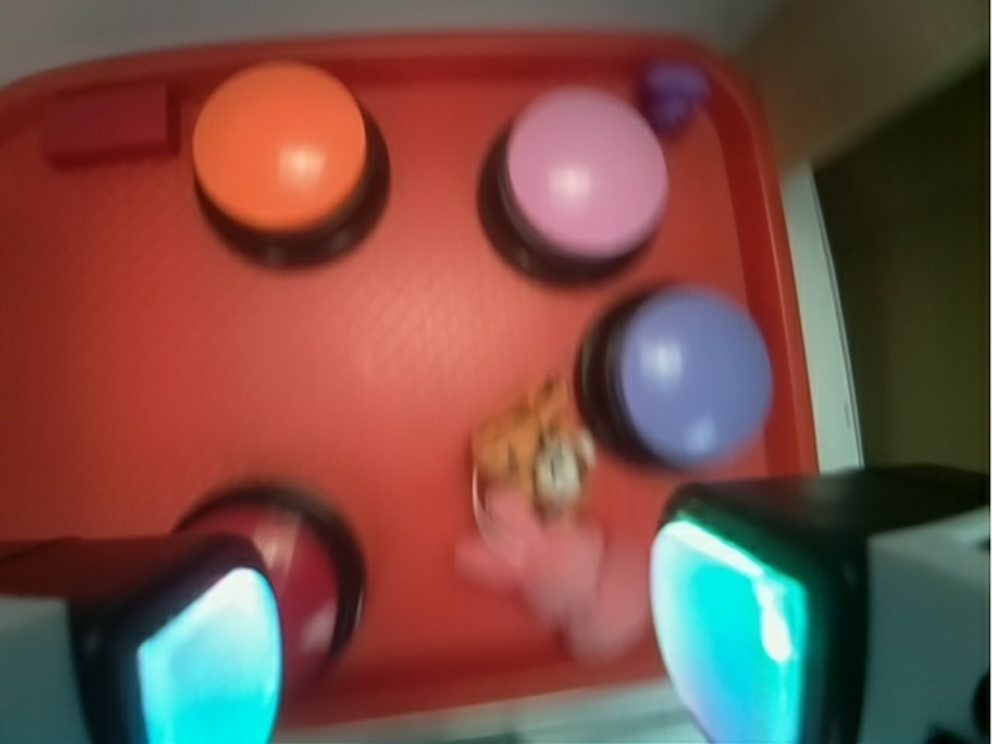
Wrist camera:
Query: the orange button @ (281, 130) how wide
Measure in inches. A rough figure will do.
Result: 3 inches
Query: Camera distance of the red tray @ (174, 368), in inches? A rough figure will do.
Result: 8 inches
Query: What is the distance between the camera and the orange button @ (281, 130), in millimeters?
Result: 197 millimeters
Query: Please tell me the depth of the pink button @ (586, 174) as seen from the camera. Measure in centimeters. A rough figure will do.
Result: 21 centimeters
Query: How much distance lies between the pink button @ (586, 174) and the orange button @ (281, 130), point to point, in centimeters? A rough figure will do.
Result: 12 centimeters
